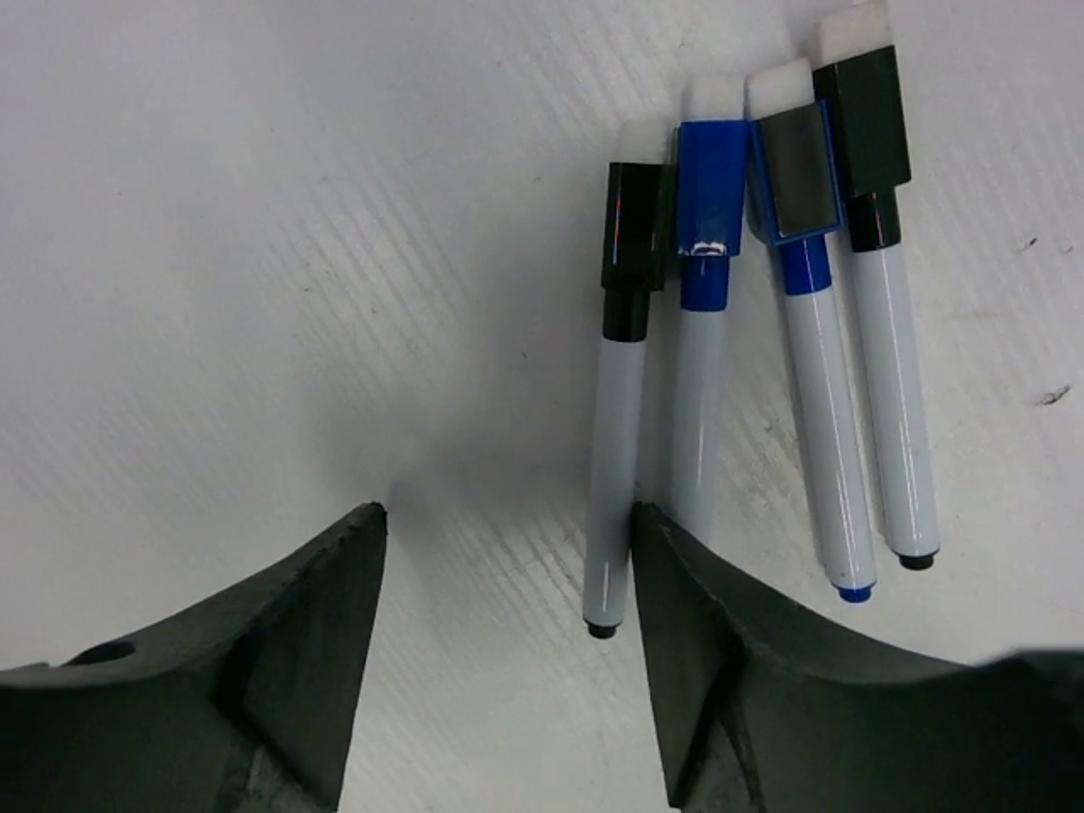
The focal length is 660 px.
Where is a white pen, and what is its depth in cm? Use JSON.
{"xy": [637, 199], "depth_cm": 12.1}
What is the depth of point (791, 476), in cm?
14.4
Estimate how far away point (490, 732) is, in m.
0.174
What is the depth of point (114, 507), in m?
0.163
